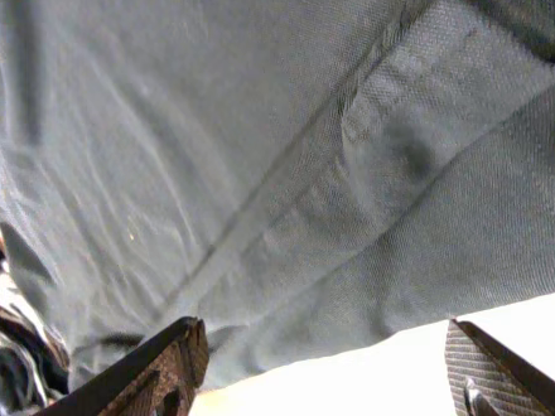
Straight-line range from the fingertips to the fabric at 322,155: 8 centimetres.
